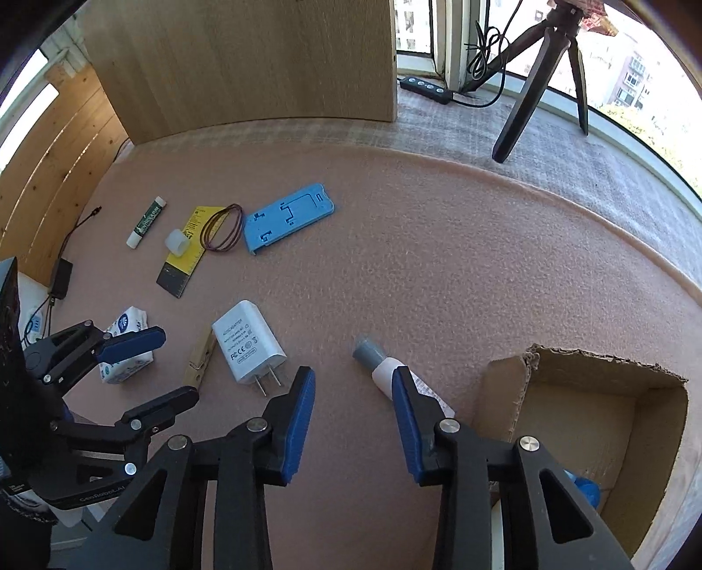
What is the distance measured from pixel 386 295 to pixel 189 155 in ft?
1.11

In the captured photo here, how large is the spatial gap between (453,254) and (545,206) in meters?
0.11

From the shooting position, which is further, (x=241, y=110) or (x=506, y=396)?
(x=241, y=110)

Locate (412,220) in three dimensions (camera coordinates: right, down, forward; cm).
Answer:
(4.6, -6.4, 19.6)

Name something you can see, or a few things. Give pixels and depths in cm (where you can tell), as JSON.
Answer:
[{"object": "cardboard box", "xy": [500, 395], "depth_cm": 11.2}, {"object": "tripod", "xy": [535, 75]}, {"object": "grey cap", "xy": [373, 358], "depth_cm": 15.8}]

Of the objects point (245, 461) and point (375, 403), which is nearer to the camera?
point (245, 461)

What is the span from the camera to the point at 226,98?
0.25m

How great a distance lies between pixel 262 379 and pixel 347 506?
0.11m

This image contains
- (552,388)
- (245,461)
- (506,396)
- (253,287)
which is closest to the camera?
(245,461)

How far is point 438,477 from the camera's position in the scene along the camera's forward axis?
0.209ft

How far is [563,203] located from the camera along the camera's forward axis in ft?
0.58

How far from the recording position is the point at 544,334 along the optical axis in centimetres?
15.5

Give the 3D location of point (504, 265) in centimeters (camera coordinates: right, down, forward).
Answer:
(11.1, -2.8, 17.4)

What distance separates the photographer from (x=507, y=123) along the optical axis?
0.580 feet

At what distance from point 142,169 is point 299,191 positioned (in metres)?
0.35

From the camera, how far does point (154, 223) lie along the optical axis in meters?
0.25

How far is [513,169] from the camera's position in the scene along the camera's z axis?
0.653 feet

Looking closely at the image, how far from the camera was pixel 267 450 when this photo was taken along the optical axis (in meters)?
0.07
